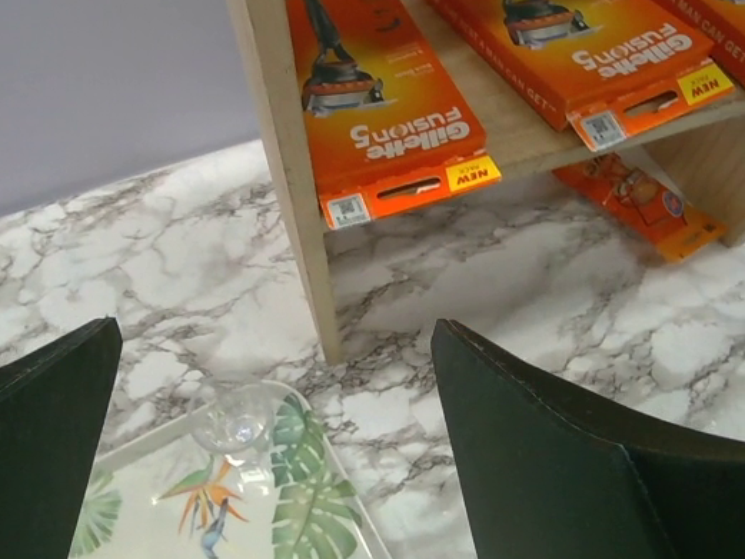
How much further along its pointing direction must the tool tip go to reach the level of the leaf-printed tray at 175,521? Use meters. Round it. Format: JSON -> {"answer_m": 0.04}
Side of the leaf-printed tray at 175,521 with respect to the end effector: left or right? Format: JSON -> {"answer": "left"}
